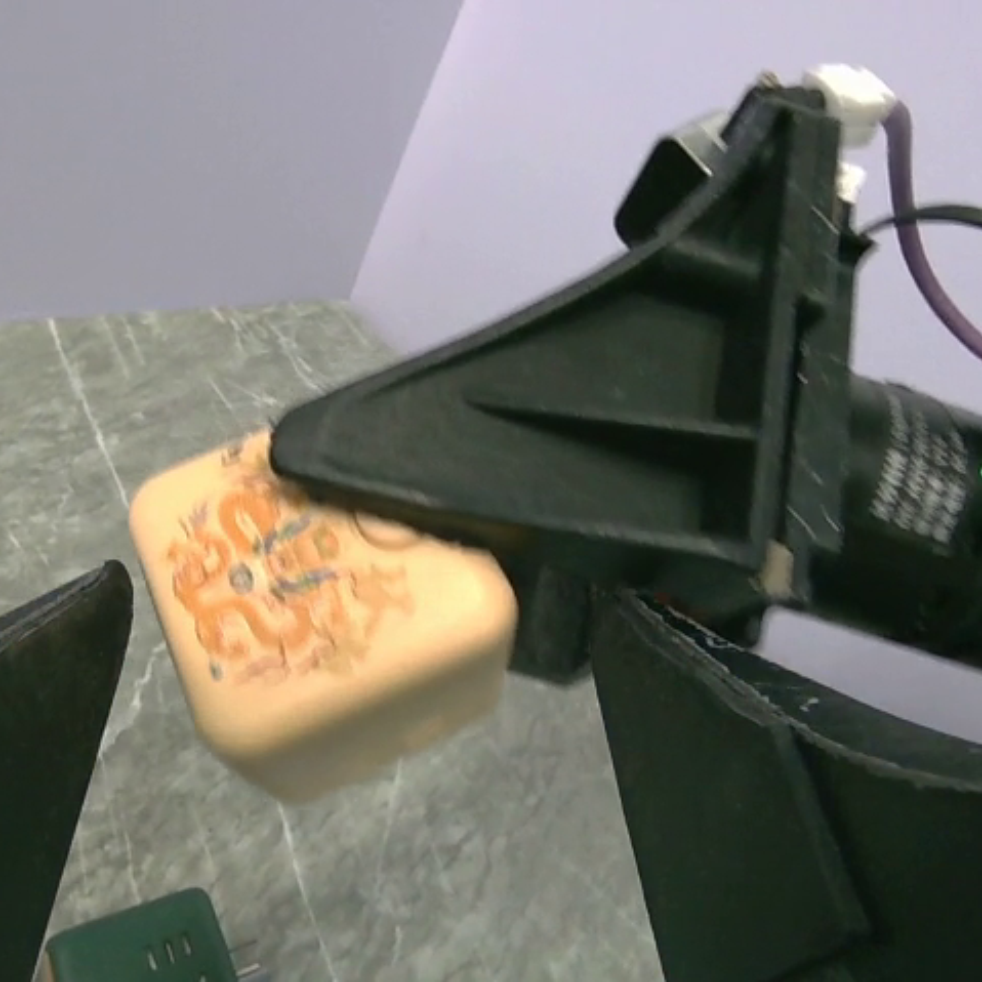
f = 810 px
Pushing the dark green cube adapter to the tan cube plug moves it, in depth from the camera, closer
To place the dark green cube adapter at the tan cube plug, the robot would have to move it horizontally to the right in the image.
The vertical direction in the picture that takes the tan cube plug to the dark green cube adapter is down.
